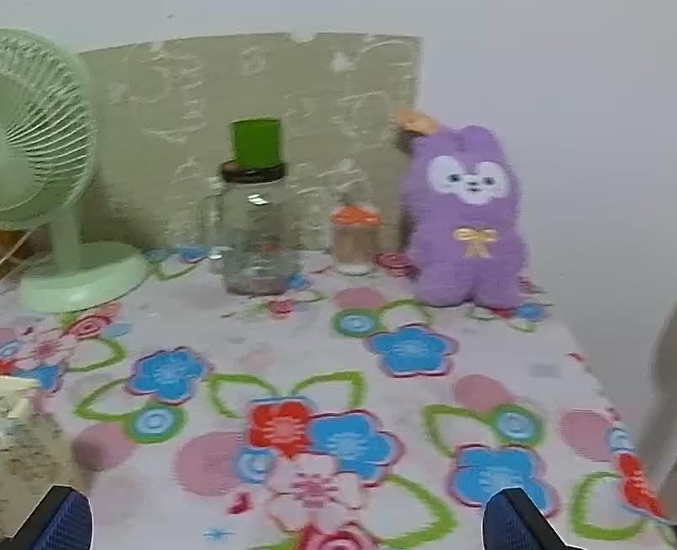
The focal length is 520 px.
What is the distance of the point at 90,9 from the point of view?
559 mm

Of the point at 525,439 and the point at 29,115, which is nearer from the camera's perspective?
the point at 525,439

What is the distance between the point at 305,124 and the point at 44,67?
323 mm

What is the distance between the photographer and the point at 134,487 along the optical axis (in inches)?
12.14

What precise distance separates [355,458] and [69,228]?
436 mm

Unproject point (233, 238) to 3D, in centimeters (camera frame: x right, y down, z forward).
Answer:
(-10.8, -4.0, 53.9)

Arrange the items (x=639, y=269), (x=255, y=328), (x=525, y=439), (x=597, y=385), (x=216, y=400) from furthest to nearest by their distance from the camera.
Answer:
(x=639, y=269) → (x=255, y=328) → (x=597, y=385) → (x=216, y=400) → (x=525, y=439)

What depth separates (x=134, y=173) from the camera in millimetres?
656

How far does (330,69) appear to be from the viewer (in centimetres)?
60.3

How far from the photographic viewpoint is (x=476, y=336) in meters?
0.50

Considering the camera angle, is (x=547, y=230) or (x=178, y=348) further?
(x=547, y=230)

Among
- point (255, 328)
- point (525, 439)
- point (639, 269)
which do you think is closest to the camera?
point (525, 439)

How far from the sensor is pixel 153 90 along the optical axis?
0.61 m

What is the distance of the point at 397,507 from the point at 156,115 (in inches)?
21.57

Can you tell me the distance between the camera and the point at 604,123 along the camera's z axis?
2.013 feet

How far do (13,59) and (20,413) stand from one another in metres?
0.34

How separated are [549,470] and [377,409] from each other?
0.14m

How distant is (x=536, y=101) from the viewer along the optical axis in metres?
0.61

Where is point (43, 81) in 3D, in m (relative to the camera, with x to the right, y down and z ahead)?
(-0.259, -0.187, 0.398)

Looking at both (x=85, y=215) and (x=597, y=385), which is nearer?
(x=597, y=385)

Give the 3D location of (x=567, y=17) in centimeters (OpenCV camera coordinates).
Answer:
(29.3, -33.3, 56.0)

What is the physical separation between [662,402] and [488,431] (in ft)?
2.09

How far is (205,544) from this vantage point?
272mm
